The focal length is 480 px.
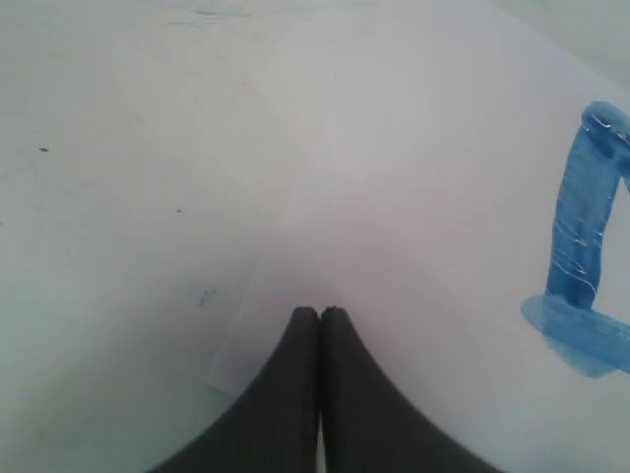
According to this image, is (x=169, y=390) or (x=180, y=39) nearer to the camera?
(x=169, y=390)

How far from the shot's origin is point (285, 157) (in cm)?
15.7

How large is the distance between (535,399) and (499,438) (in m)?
0.019

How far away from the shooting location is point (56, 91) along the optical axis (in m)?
0.139

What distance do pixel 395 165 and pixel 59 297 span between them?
11.2 cm

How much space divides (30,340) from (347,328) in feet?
0.236

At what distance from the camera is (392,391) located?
0.265 feet

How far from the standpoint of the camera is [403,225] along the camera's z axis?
0.162 metres

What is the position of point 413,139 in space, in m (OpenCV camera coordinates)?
(0.037, -0.028, 0.180)

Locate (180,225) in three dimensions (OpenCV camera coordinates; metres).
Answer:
(-0.037, 0.003, 0.135)

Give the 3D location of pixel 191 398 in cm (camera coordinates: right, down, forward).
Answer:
(-2.9, 4.4, 11.7)

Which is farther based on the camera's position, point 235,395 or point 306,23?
point 306,23

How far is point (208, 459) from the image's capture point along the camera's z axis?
61 millimetres

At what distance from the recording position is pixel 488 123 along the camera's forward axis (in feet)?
0.651

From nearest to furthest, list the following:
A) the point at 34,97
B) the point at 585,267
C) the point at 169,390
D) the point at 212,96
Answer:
the point at 169,390 → the point at 34,97 → the point at 212,96 → the point at 585,267

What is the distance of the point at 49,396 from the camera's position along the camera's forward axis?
107mm

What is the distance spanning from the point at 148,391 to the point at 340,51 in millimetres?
135

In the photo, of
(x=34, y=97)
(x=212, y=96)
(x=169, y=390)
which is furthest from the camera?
(x=212, y=96)

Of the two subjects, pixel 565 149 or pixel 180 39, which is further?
pixel 565 149

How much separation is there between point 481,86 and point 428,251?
3.44 inches

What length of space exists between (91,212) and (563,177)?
17.7 centimetres

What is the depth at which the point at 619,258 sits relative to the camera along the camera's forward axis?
0.193m

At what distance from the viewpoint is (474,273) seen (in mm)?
164
